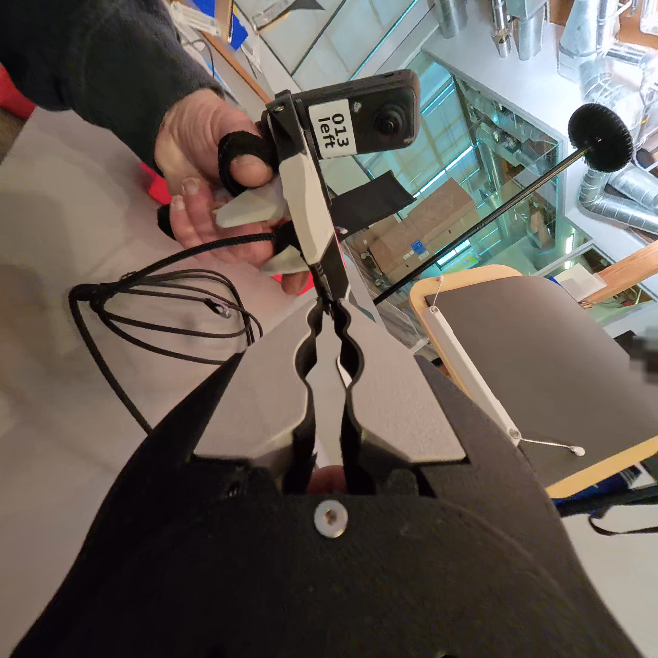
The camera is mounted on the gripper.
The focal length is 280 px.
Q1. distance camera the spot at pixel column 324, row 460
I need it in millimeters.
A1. 321

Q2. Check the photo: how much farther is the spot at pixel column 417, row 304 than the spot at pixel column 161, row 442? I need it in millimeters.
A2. 382

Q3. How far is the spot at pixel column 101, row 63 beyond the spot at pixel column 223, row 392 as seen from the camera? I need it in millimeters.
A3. 101

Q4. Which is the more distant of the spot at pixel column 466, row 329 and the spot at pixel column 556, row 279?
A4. spot at pixel column 556, row 279

